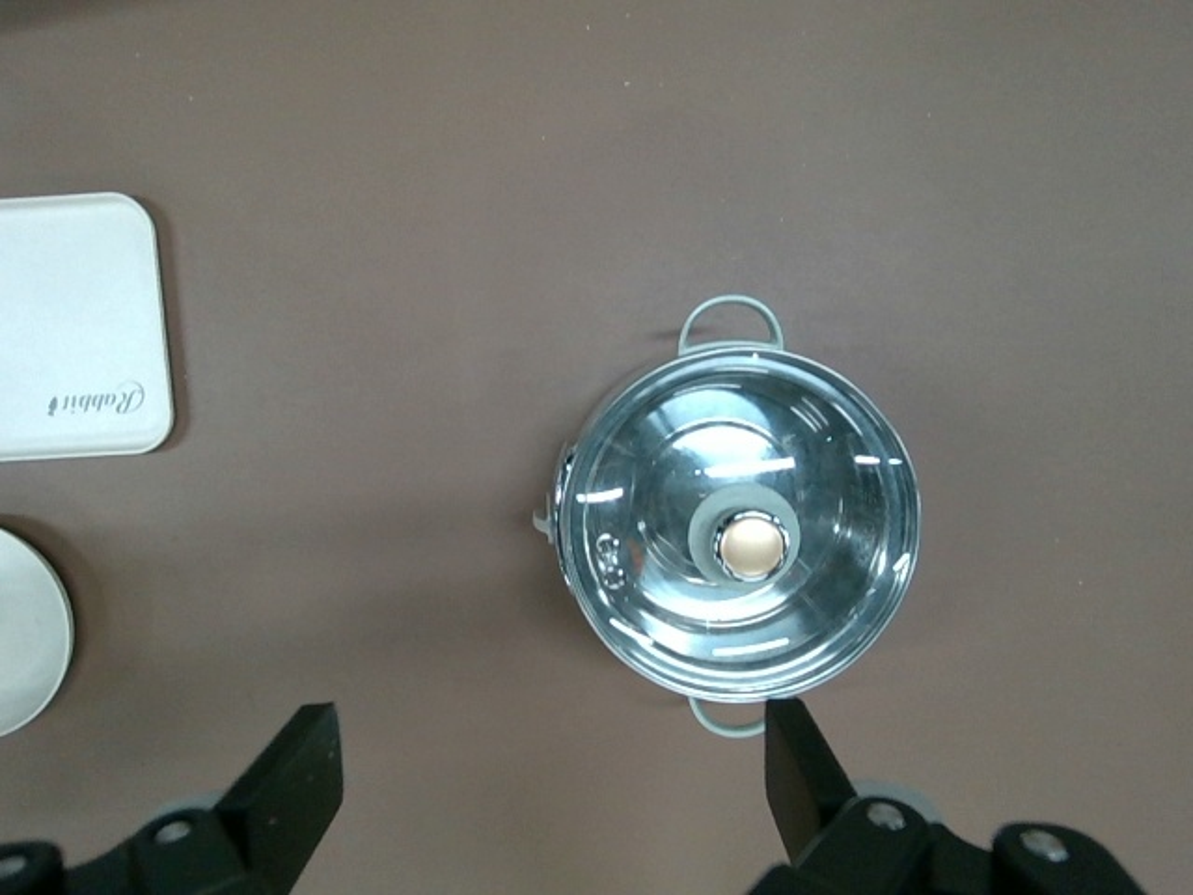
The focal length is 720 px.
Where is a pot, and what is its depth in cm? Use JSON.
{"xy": [731, 523], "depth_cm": 43.6}
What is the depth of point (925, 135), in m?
0.583
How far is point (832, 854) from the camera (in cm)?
9.6
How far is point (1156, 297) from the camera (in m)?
0.587
